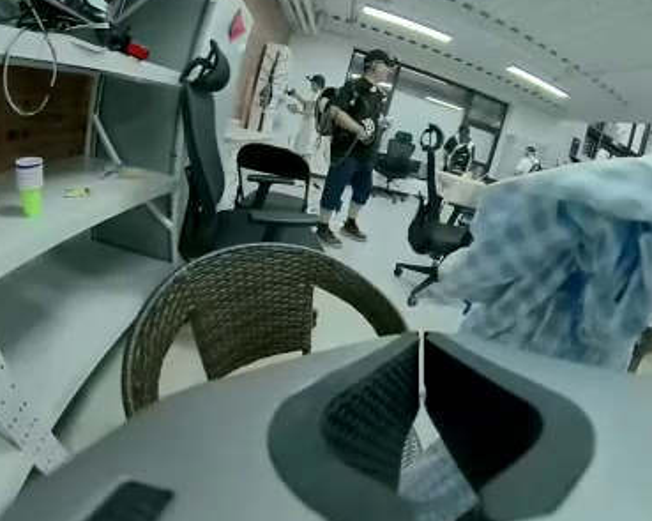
Depth reading at the spot at pixel (432, 96)? Report lengths in cm. No need to be exact.
Depth: 392 cm.
Estimate, in the real 3D scene, the distance from the spot at pixel (462, 64) to the spot at pixel (444, 83). Report lengths in cm. No need to be exact.
Estimated: 51 cm.
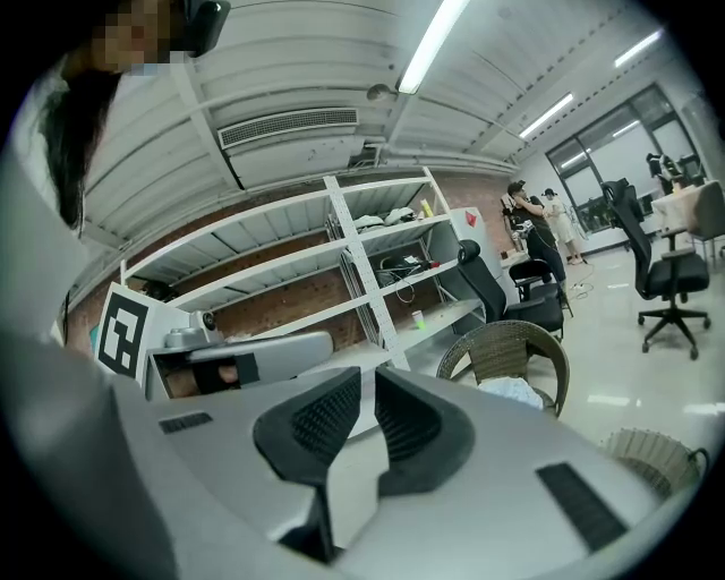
Depth reading at the spot at pixel (235, 381)? Report lengths in cm. No need to be exact.
Depth: 9 cm.
Estimate, in the real 3D scene, the distance from the spot at pixel (383, 308) to the spot at pixel (400, 279). Report lengths in cm. No need to be exact.
Estimated: 29 cm.
